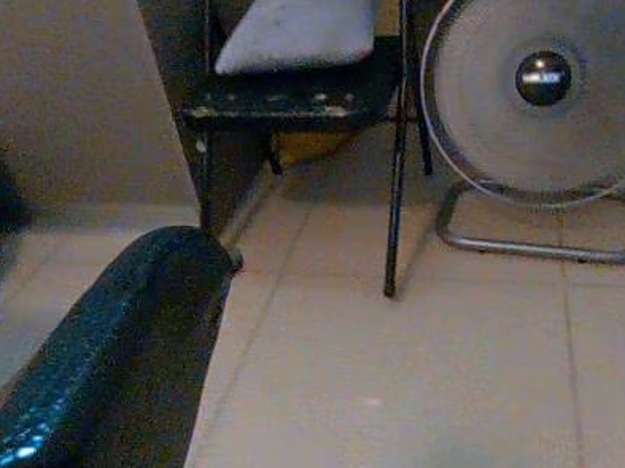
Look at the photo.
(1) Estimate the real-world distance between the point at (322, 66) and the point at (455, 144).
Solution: Looks like 26.7 centimeters.
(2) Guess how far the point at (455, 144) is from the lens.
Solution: 109.6 centimeters, roughly.
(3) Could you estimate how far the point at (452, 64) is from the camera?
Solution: Its depth is about 107.3 centimeters.
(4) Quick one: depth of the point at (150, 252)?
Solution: That's 9.0 centimeters.
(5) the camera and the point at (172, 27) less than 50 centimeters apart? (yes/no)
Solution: No.
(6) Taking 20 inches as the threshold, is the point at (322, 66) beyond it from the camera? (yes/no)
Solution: Yes.
